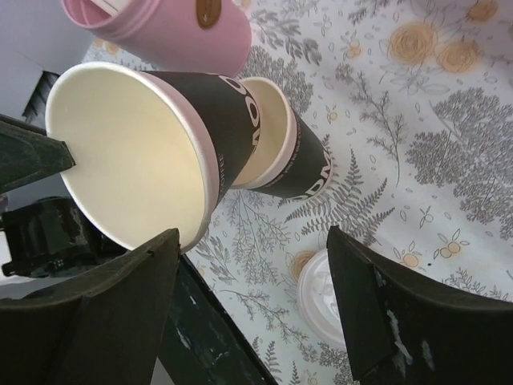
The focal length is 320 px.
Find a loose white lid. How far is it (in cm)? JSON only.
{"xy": [321, 293], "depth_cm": 29.6}
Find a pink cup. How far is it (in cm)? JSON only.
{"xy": [160, 28], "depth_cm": 26.2}
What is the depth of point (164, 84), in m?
0.122
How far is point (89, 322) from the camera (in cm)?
7.0
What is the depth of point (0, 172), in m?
0.138
